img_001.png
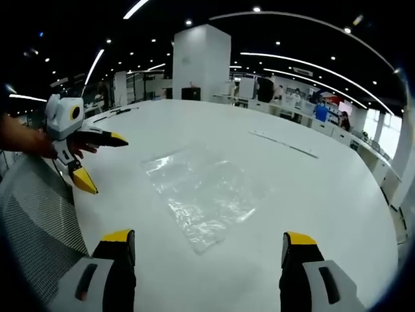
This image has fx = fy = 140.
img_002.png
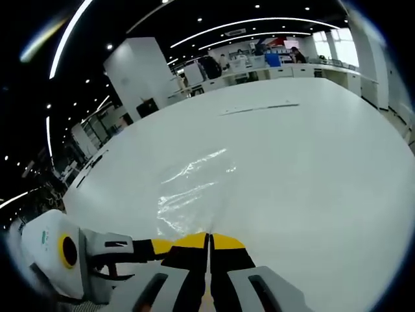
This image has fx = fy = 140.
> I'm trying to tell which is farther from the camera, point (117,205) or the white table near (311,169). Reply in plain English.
Comparing how far point (117,205) and the white table near (311,169) are from the camera, the farther is point (117,205).
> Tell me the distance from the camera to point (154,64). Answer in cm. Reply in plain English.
In camera coordinates, point (154,64) has a depth of 204.1cm.
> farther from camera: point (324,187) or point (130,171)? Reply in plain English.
Comparing how far point (324,187) and point (130,171) are from the camera, the farther is point (130,171).
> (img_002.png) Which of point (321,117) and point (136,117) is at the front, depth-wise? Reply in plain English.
Between point (321,117) and point (136,117), the one more in the foreground is point (321,117).
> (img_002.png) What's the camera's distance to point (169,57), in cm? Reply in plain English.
From where the picture was taken, point (169,57) is about 391.4cm away.
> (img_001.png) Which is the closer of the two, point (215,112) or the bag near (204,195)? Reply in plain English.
When point (215,112) and the bag near (204,195) are compared by distance to the camera, the closer is the bag near (204,195).
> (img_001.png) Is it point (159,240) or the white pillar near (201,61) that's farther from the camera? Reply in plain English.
Of point (159,240) and the white pillar near (201,61), the one with the larger depth is the white pillar near (201,61).
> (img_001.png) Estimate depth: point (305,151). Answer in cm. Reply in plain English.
The image puts point (305,151) at a depth of 41.6cm.
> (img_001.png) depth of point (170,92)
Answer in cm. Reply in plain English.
Seen from the camera, point (170,92) lies at a depth of 291.6cm.
